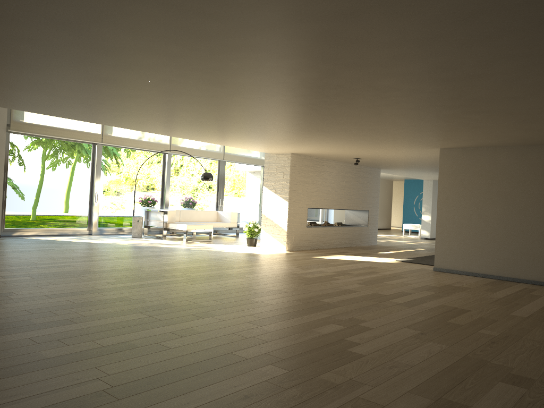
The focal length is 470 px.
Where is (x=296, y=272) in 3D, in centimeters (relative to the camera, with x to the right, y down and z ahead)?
(34, 104, 657)

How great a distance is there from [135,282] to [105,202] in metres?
6.23

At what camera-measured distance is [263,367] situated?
8.90ft

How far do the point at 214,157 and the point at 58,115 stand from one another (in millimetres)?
7118

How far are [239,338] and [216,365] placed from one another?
563 mm

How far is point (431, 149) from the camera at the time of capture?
7.71 meters

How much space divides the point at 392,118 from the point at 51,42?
11.4 feet

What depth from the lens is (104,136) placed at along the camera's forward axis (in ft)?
34.9

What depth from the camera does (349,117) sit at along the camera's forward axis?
5.31 metres

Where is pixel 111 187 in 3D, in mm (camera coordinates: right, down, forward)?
(-3736, -236, 10989)

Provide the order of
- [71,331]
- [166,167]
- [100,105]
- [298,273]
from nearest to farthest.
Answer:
[71,331] < [100,105] < [298,273] < [166,167]

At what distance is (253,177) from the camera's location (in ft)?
47.5

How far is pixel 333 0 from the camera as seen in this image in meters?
2.29

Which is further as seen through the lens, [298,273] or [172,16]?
[298,273]

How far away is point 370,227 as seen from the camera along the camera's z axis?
1183 centimetres

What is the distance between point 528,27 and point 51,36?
284cm

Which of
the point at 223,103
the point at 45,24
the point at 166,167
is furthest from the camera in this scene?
the point at 166,167

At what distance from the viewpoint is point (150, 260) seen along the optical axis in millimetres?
7047

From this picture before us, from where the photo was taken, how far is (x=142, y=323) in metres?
3.51

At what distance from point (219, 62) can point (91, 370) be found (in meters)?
2.20

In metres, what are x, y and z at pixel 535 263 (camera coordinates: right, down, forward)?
(3.67, 0.92, 6.56)

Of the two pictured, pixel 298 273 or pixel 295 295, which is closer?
pixel 295 295

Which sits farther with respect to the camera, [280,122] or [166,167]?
[166,167]
